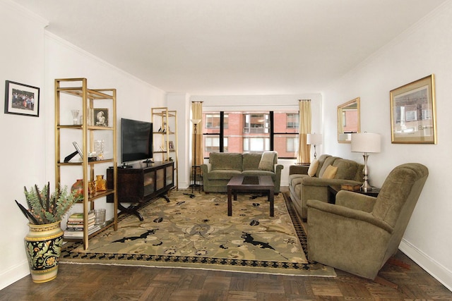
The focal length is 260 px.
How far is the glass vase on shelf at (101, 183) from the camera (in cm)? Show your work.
Edges: (100, 174), (101, 191)
Real size ≈ 22.5 cm
Size in the image = √((101 - 100)² + (191 - 174)²) = 17 px
Distance = focal length × real size / size in the image = 260 × 22.5 / 17 = 344.1 cm
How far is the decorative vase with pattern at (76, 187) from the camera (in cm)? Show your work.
Edges: (76, 179), (76, 197)
Real size ≈ 21.6 cm
Size in the image = 197 - 179 = 18 px
Distance = focal length × real size / size in the image = 260 × 21.6 / 18 = 312.0 cm
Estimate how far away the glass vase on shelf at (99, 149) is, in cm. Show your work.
Edges: (99, 139), (99, 160)
Real size ≈ 27.8 cm
Size in the image = 160 - 139 = 21 px
Distance = focal length × real size / size in the image = 260 × 27.8 / 21 = 344.2 cm
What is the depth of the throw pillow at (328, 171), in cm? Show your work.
Edges: (331, 165), (327, 179)
Real size ≈ 23.4 cm
Size in the image = √((331 - 327)² + (179 - 165)²) = 15 px
Distance = focal length × real size / size in the image = 260 × 23.4 / 15 = 405.6 cm
